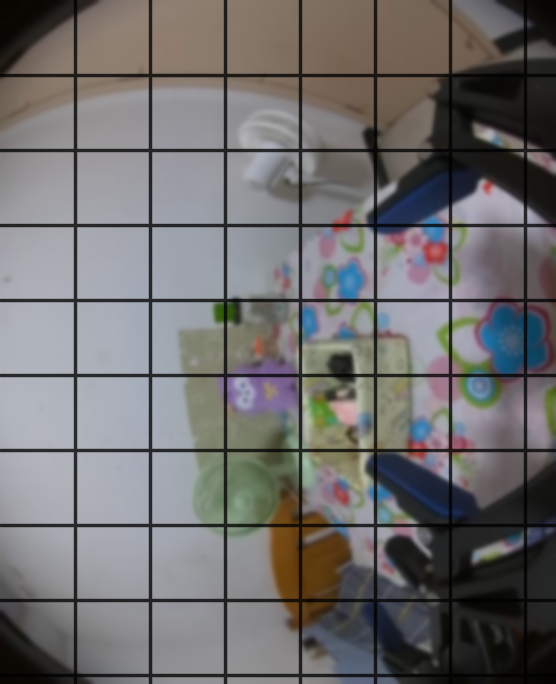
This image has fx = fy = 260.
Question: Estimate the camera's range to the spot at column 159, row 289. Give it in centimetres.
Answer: 67.9

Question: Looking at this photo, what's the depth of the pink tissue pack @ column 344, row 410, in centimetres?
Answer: 36.0

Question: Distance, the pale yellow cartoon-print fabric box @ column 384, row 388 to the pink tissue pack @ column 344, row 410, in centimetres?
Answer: 7.2

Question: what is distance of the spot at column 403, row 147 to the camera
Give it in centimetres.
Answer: 98.3

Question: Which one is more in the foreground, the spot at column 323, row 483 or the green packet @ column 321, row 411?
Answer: green packet @ column 321, row 411

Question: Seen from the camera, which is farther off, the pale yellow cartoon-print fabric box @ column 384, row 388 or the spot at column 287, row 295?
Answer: spot at column 287, row 295

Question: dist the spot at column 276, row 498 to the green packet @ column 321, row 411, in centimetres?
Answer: 34.2

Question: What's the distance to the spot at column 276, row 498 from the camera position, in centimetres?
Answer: 58.3

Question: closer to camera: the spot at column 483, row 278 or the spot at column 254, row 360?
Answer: spot at column 483, row 278

